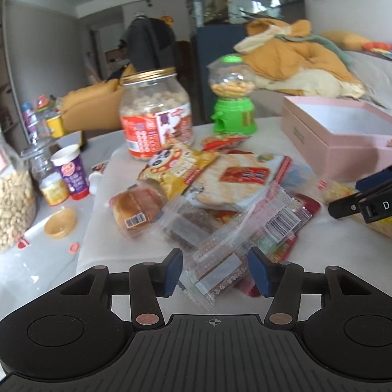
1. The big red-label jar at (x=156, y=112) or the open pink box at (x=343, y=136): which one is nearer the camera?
The open pink box is in front.
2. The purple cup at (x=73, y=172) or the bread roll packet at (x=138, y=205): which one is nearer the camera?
The bread roll packet is in front.
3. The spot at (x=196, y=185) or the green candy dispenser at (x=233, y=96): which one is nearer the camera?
The spot at (x=196, y=185) is in front.
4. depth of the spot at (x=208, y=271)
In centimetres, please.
Estimated at 16.3 centimetres.
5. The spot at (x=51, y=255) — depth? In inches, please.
Its depth is about 15.0 inches.
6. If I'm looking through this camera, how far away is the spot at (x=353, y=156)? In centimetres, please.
I'd estimate 22.9 centimetres.
